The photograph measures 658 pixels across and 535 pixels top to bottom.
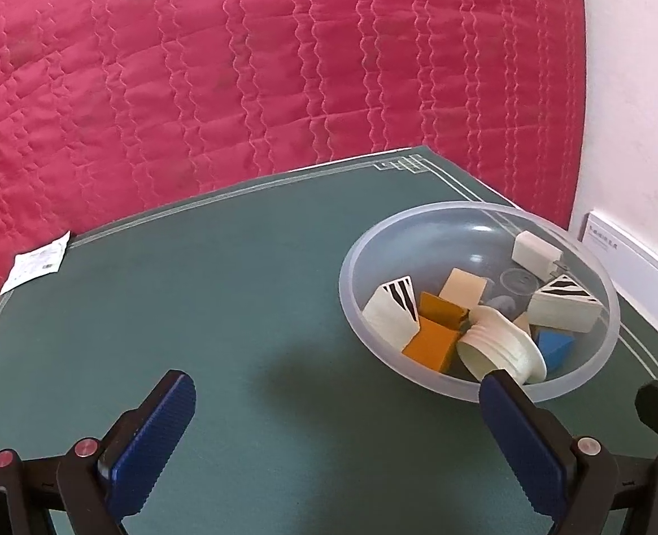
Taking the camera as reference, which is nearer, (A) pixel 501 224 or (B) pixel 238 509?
(B) pixel 238 509

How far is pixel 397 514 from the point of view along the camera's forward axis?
0.15m

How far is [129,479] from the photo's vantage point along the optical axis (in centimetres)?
6.1

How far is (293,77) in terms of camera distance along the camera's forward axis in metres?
0.48

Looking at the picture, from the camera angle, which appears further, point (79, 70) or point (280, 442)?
point (79, 70)

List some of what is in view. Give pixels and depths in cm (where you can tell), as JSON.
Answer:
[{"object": "paper label", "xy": [35, 264]}, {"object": "blue block", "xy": [555, 346], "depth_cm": 18.5}, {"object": "white threaded cap", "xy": [504, 346], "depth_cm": 17.0}, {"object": "red quilted bed", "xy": [225, 44], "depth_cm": 41.9}, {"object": "white box", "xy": [643, 270]}, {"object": "clear plastic bowl", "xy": [603, 349]}]

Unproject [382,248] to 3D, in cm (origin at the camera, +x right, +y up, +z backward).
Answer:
(4.8, 1.7, -30.6)

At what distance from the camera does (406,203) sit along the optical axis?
41.4 cm

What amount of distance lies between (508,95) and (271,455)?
0.71 m

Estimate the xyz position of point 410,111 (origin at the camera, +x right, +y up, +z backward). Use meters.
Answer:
(0.140, 0.271, -0.549)

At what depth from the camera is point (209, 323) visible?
11.41 inches

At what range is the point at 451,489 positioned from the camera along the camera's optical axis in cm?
15.7

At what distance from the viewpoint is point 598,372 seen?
192 mm

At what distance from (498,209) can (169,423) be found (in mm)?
334

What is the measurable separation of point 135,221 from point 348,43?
17.14 inches

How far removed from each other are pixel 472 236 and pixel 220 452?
0.954ft

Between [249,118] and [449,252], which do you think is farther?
[249,118]

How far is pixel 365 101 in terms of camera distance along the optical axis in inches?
20.63
